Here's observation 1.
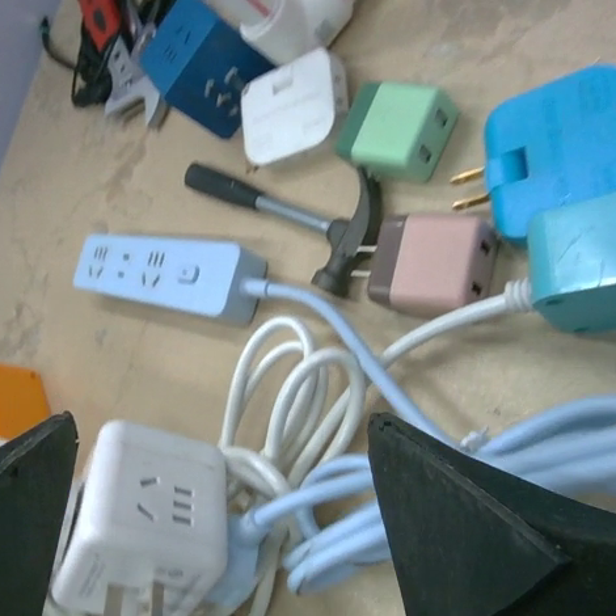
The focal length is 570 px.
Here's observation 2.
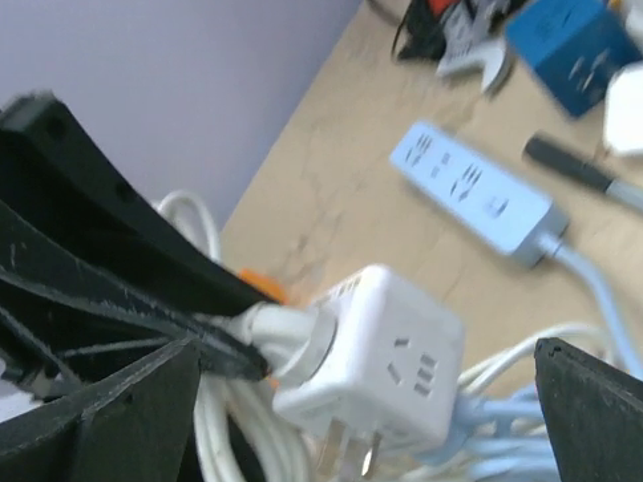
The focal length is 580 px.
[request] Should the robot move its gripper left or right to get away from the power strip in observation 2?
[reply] left
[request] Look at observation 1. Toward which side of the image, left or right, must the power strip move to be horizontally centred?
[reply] right
